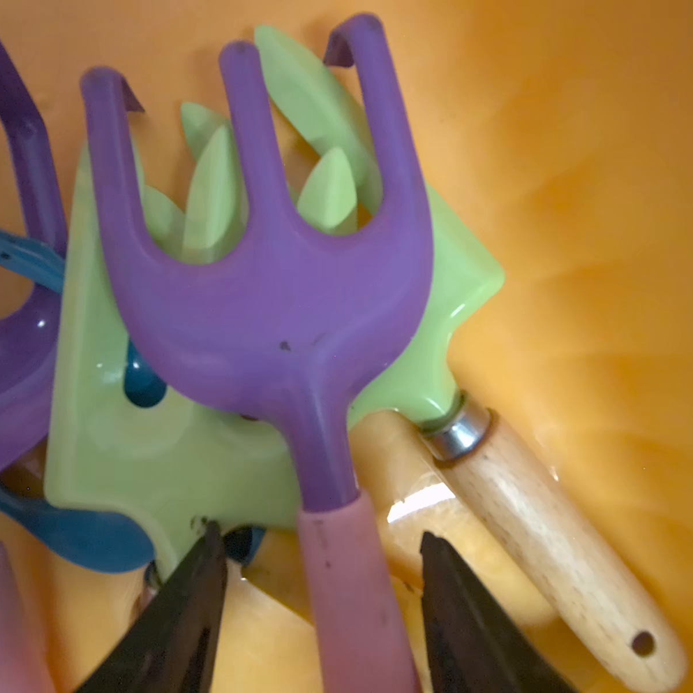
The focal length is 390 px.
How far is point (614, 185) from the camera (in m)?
0.084
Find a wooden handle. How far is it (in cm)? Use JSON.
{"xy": [504, 484], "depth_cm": 10.0}
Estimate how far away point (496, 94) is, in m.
0.101
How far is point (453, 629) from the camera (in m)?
0.074
